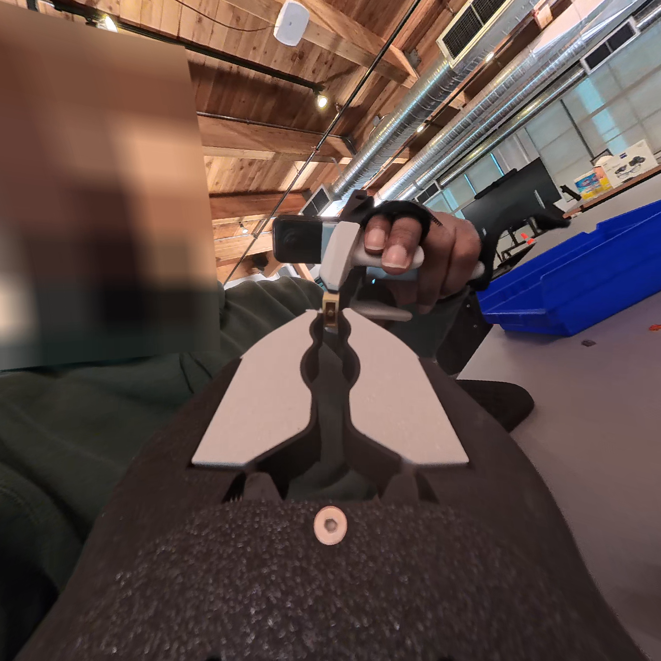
distance camera to the point at 583,15:
141.9 in.
distance camera to the point at 657,300:
14.9 in.
distance camera to the point at 423,318:
11.8 in.
distance camera to the point at 20,462:
8.2 in.
distance camera to the point at 456,218:
8.2 in.
distance camera to the point at 200,77:
97.2 in.
